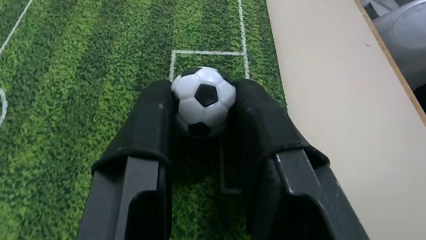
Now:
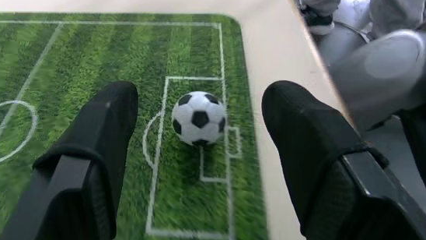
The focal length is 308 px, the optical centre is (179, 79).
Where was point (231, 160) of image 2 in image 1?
hidden
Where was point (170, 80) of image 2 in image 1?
[178, 55]
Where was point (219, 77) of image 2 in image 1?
[240, 51]
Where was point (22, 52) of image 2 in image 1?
out of view
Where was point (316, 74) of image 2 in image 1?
[363, 48]
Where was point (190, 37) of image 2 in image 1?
[202, 0]
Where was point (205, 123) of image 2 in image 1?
moved
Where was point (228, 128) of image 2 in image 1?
hidden
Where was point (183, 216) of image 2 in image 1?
out of view
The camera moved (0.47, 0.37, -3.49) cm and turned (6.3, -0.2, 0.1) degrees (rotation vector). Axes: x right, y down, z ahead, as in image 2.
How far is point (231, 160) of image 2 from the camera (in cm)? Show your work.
Same point in image 1: hidden, so can't triangulate
Depth ~ 12.8 cm
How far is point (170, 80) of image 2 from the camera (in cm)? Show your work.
Same point in image 1: (178, 55)
Lens distortion: small
With the camera's turn undone = (178, 55) rotated by (-6.3, 0.2, -0.1) degrees = (179, 89)
Parallax in x = 179 - 170 = 9 px, too small to triangulate
Depth ~ 16.4 cm
